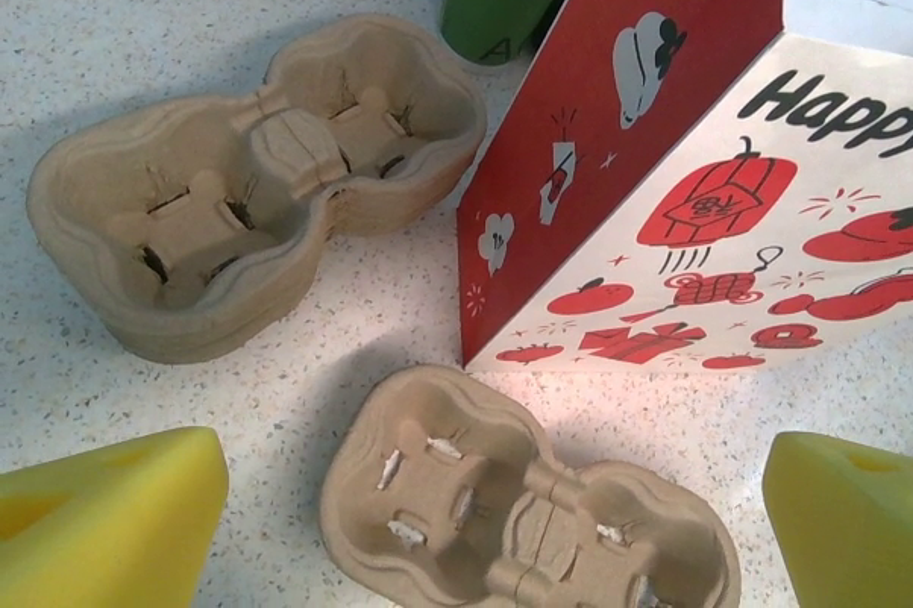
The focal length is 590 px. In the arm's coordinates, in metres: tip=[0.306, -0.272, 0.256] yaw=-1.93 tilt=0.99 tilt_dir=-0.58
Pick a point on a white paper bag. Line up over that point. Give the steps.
White paper bag: at (850, 229)
Going straight down, the gripper lands at: (353, 520)
Offset right in the image ≈ 0.148 m
Offset up in the image ≈ 0.090 m
Image right, in the arm's axes = (cos(yaw), sin(yaw)) = (cos(-1.93), sin(-1.93)) = (-0.352, -0.936)
Image up, in the arm's axes = (-sin(yaw), cos(yaw)) = (0.936, -0.352)
Move = offset right × image right + offset up × image up = 0.148 × (-0.352, -0.936) + 0.090 × (0.936, -0.352) = (0.032, -0.170) m
Target = tip + move = (0.306, -0.272) + (0.032, -0.170) = (0.338, -0.442) m
Distance to move = √(0.032² + (-0.170)²) = 0.173 m
Lined up to begin with (within 0.02 m)? 0.173 ≥ 0.02, so no
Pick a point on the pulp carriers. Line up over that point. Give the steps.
Pulp carriers: at (243, 184)
Going straight down, the gripper lands at: (353, 520)
Offset right in the image ≈ -0.073 m
Offset up in the image ≈ 0.144 m
Image right, in the arm's axes = (cos(yaw), sin(yaw)) = (cos(-1.93), sin(-1.93)) = (-0.352, -0.936)
Image up, in the arm's axes = (-sin(yaw), cos(yaw)) = (0.936, -0.352)
Move = offset right × image right + offset up × image up = -0.073 × (-0.352, -0.936) + 0.144 × (0.936, -0.352) = (0.160, 0.018) m
Target = tip + move = (0.306, -0.272) + (0.160, 0.018) = (0.466, -0.254) m
Distance to move = √(0.160² + 0.018²) = 0.161 m
Lined up to begin with (within 0.02 m)? 0.161 ≥ 0.02, so no
